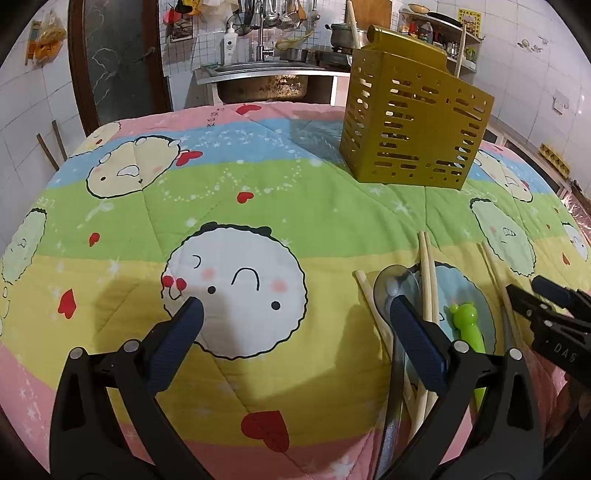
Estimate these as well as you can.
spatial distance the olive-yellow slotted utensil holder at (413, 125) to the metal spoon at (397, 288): 0.15 m
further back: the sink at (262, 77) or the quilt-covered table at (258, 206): The sink
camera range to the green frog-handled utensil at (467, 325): 0.11 m
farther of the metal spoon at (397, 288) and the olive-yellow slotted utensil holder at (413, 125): The olive-yellow slotted utensil holder
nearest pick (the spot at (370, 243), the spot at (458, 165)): The spot at (370, 243)
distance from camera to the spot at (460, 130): 0.17 m
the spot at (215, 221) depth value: 0.17 m
